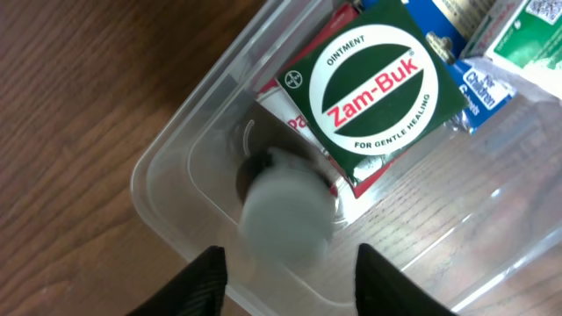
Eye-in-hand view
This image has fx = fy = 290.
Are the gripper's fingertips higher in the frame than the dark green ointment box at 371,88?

no

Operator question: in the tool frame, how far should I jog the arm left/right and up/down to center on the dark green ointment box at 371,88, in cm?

3.9 to the right, then 4.5 up

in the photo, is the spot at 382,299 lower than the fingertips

yes

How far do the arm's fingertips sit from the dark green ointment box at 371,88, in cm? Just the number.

8.0

